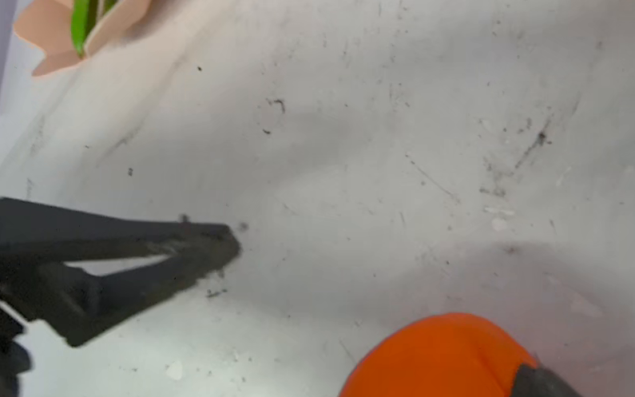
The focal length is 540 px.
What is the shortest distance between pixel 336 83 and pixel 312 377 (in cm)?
13.1

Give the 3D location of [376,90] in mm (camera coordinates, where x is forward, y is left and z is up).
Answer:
(258, -27, 50)

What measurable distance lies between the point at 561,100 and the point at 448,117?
0.044 metres

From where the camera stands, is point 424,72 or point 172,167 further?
point 172,167

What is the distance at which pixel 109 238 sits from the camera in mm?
191

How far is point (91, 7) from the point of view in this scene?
1.292 ft

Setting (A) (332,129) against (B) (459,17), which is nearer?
(B) (459,17)

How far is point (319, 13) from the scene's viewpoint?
0.942 ft

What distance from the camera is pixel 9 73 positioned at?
66.9 centimetres

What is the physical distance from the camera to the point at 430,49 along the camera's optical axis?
9.44 inches

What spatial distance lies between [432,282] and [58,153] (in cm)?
41.6

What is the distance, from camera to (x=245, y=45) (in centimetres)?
32.8

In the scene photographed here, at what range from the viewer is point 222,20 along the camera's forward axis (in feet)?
1.142

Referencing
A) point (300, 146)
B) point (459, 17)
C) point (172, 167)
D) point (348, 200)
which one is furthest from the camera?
point (172, 167)

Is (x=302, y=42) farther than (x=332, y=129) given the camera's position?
Yes

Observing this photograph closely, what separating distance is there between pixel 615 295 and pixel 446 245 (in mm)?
58

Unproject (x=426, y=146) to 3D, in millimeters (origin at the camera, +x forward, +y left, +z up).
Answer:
(238, -45, 23)

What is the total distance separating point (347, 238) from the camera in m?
0.261

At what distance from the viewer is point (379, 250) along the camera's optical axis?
24.9 centimetres

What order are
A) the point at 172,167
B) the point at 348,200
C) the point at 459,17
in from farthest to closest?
1. the point at 172,167
2. the point at 348,200
3. the point at 459,17

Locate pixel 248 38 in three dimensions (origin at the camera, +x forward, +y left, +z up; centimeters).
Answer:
(32.6, 4.4, 9.5)

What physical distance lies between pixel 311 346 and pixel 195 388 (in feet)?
0.307

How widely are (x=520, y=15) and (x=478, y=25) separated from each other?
0.056 feet
